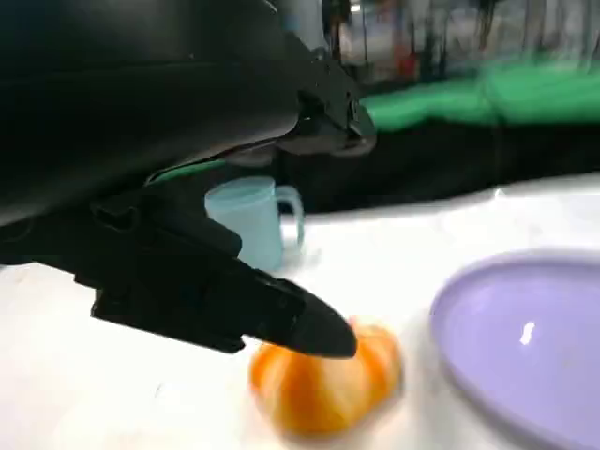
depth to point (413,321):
330 mm.
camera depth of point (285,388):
237 mm.
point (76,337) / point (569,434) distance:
416 mm.
